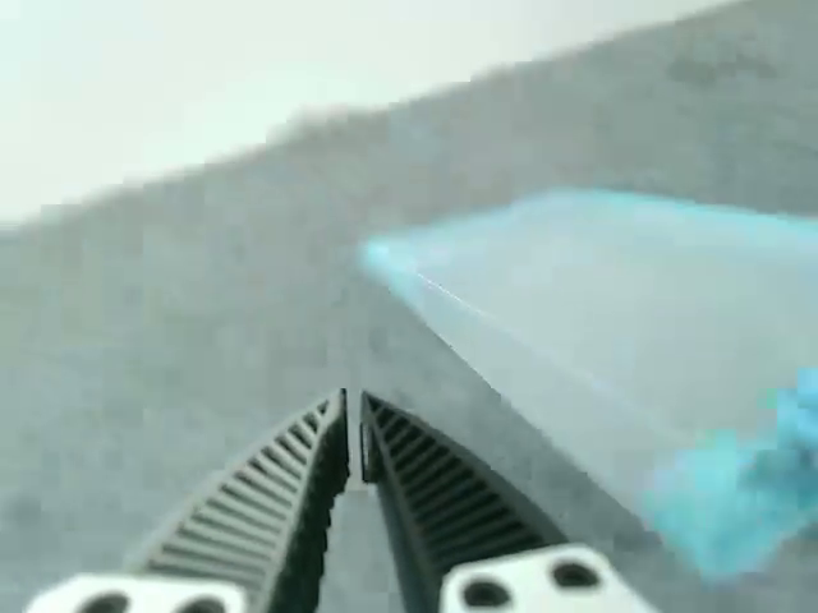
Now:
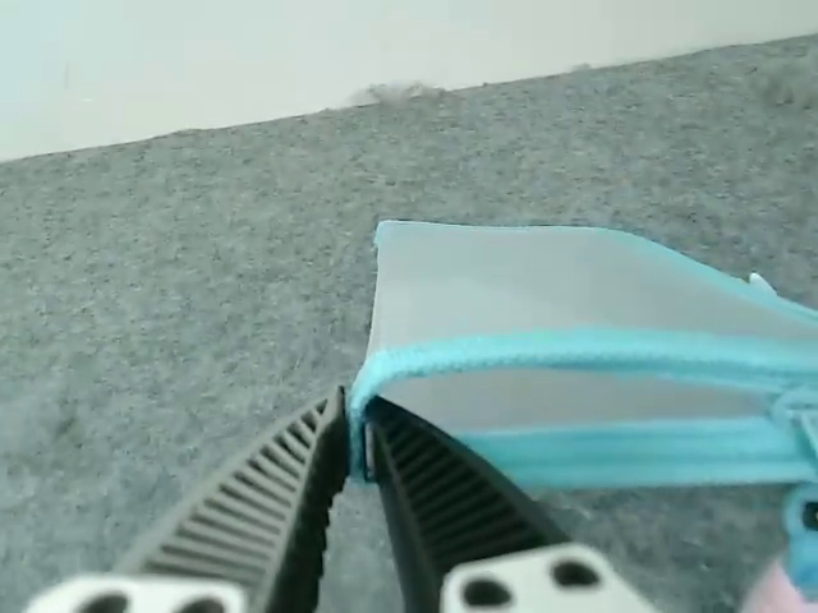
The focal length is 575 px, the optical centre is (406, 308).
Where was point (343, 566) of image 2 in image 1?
hidden
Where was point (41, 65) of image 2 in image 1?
out of view
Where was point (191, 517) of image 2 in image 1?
on the gripper
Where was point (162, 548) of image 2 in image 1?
on the gripper
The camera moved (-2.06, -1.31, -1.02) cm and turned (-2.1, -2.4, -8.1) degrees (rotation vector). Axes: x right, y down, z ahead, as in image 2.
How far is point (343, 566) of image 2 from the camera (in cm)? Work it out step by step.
Match in image 1: hidden, so can't triangulate
Depth ≈ 20.8 cm
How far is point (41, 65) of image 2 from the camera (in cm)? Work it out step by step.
Match in image 1: out of view, so can't triangulate
Depth ≈ 37.4 cm
